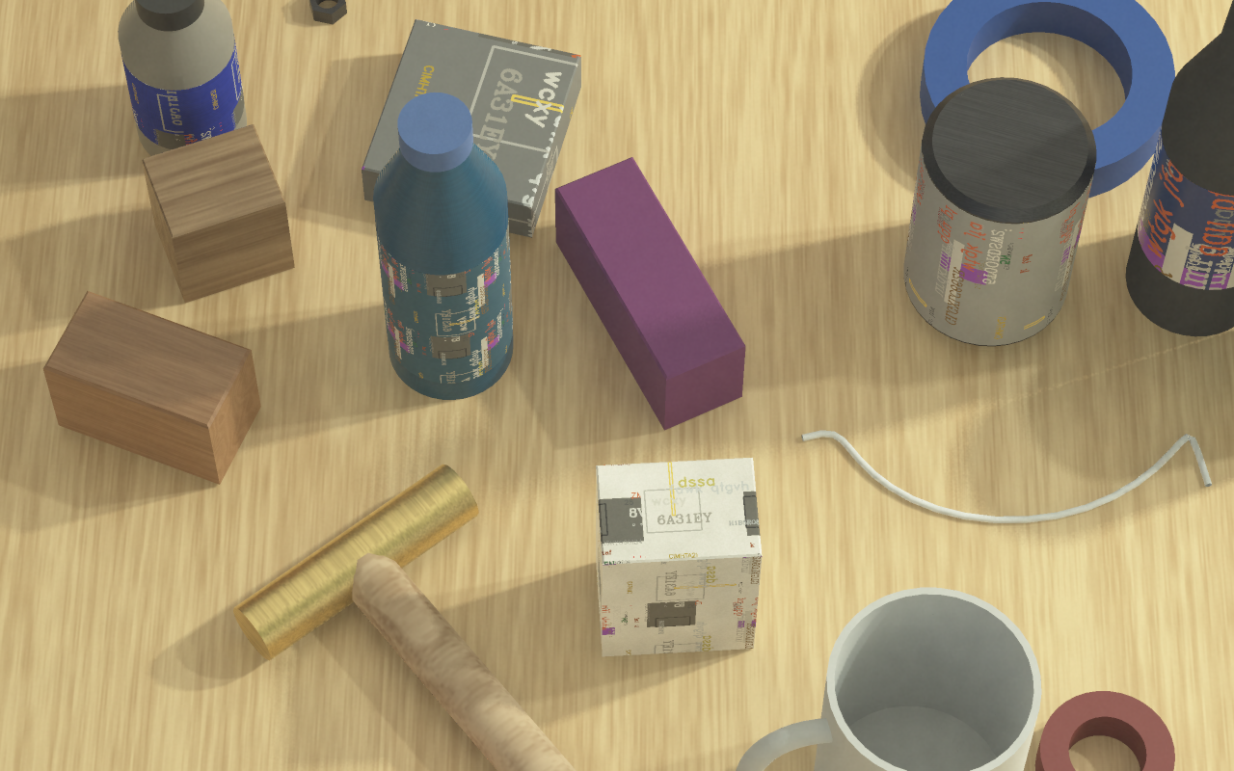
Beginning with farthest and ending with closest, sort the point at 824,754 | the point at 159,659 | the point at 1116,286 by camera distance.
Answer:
the point at 1116,286
the point at 159,659
the point at 824,754

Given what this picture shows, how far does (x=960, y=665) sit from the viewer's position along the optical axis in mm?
1408

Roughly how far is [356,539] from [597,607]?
0.351 ft

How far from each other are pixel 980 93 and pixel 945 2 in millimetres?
169

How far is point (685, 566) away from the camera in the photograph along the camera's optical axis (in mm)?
1398

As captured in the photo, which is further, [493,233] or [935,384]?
[935,384]

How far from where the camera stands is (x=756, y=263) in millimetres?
1565

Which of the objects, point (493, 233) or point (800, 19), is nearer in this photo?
point (493, 233)

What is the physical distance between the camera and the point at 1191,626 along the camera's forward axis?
147.5cm

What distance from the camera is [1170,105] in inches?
56.74

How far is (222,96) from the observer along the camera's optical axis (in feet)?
5.10

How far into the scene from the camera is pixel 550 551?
1.49 metres

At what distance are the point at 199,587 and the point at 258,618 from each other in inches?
1.89

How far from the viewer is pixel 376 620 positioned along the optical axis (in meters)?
1.46

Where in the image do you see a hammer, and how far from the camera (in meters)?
[403,616], 1.448 meters

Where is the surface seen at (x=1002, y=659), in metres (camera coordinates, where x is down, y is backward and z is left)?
(0.109, -1.378, -0.153)

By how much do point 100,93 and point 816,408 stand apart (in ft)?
1.21

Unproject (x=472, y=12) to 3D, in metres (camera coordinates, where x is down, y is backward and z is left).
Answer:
(-0.176, -1.634, 0.068)
